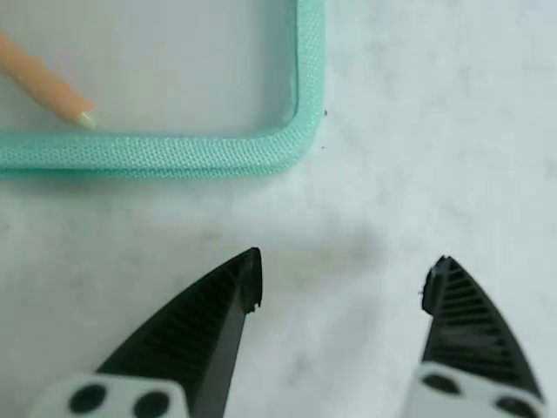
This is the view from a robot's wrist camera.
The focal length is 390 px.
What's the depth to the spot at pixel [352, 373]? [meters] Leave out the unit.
0.157
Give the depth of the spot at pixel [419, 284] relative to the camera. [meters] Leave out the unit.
0.163
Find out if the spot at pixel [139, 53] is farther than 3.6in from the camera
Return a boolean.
true
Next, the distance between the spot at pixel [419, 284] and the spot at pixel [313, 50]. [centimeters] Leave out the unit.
10.7
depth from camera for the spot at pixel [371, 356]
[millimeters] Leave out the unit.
158
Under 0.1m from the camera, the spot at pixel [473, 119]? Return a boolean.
false
